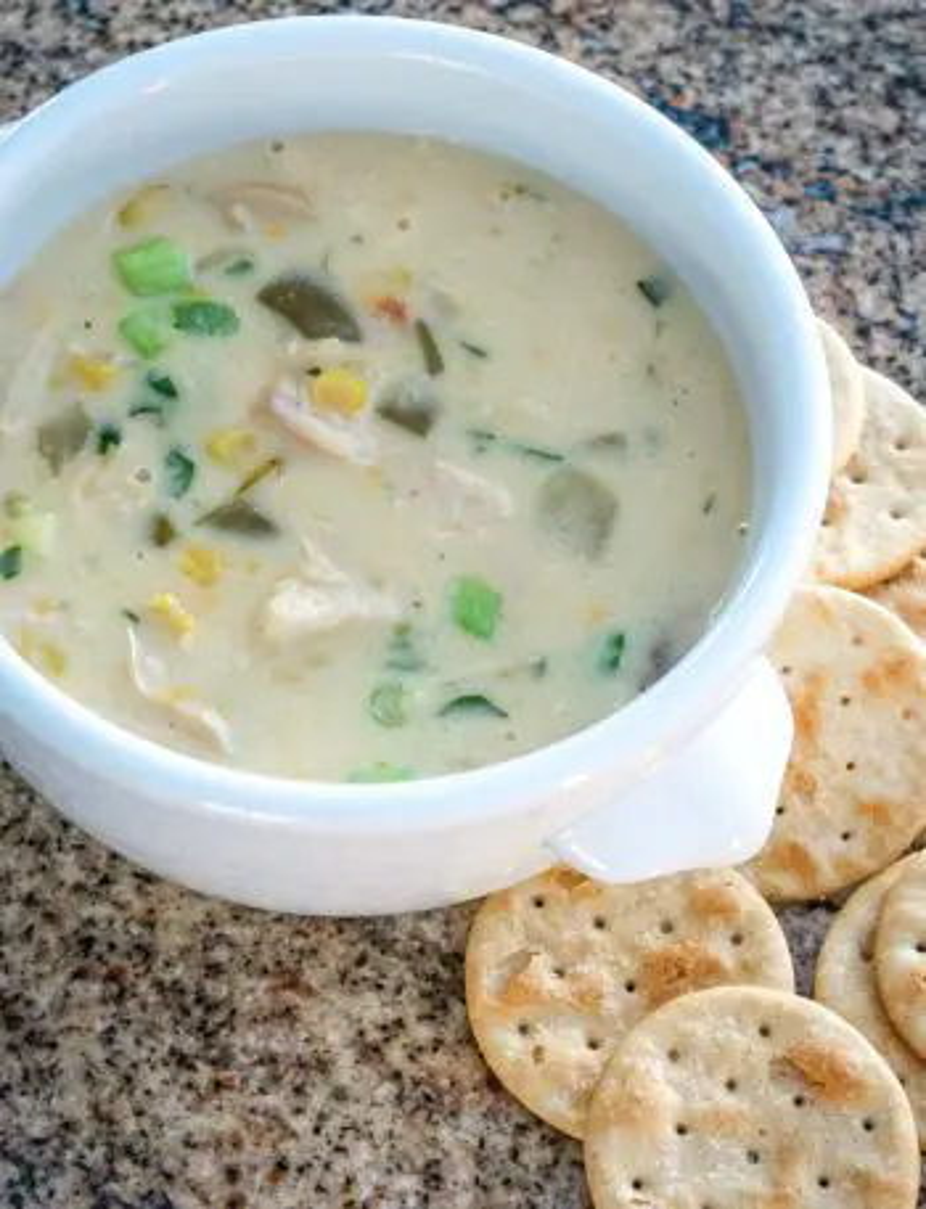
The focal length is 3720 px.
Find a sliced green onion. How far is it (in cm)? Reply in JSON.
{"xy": [154, 268], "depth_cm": 58.6}
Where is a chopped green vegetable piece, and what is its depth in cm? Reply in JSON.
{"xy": [310, 308], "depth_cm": 58.5}
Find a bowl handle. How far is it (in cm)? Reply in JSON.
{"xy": [694, 797], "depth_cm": 55.4}
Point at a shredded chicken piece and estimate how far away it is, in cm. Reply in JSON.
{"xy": [321, 601], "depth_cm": 55.3}
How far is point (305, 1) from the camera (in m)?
0.715
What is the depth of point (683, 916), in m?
0.592
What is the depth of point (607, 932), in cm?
59.0
